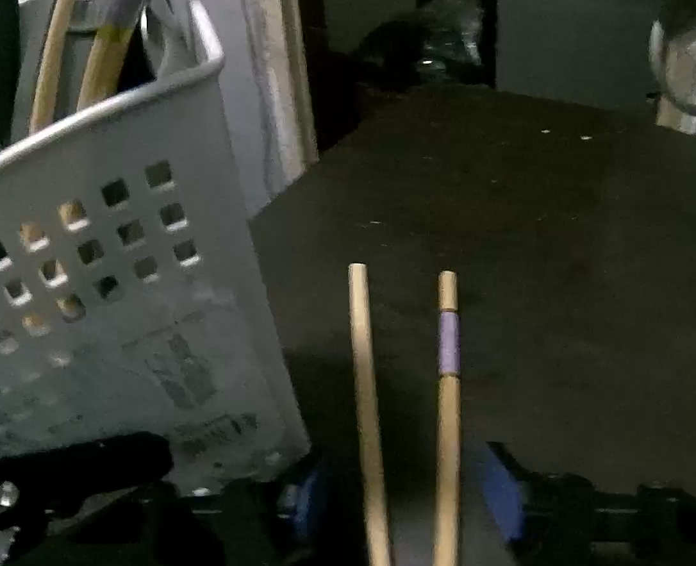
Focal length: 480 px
[request] Estimate the distance from the camera to point <370, 292>. Give it in cm. Round it.
[reply] 26 cm
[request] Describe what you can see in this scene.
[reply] Two thin wooden sticks, one with a purple band, lie between the dark and blue jaws of a gripper over a dark surface. A grey plastic basket with square holes stands on the left with some items inside it. The background is cluttered and hard to make out.
[request] What depth would a depth sensor at the camera report for point <50, 268> (cm)? Round it.
[reply] 10 cm
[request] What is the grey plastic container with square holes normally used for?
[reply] Holding or storing things
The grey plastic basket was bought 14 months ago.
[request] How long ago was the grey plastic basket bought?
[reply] 14 months ago
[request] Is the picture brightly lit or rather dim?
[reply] Rather dim
[request] Tell me how far into the scene the dark desk at <624, 283> sits, measured from the camera. Give it in cm. Round it.
[reply] 24 cm
